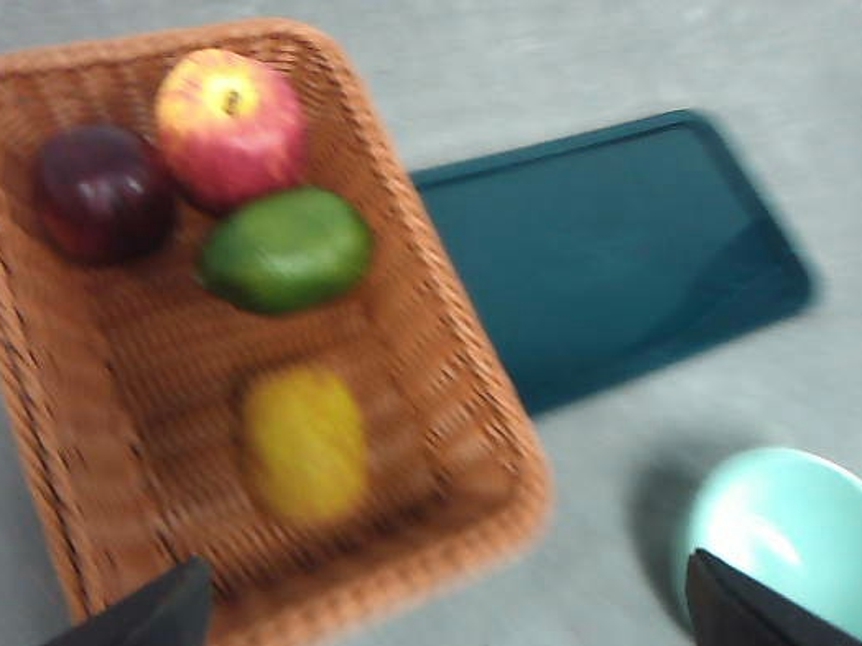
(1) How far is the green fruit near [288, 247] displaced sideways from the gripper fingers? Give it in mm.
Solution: 76 mm to the left
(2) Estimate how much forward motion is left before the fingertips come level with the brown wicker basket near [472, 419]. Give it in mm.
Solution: 219 mm
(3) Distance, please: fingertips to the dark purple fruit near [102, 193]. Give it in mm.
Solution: 281 mm
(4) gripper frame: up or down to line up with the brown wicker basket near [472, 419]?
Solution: Down
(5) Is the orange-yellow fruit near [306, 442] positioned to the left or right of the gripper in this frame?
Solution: Left
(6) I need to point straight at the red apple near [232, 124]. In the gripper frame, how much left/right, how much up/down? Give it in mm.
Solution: 101 mm to the left, 67 mm up
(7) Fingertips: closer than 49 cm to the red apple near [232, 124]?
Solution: Yep
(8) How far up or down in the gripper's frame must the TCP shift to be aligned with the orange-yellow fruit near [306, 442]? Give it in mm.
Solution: 58 mm down
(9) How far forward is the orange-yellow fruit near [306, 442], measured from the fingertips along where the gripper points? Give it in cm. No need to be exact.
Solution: 18 cm
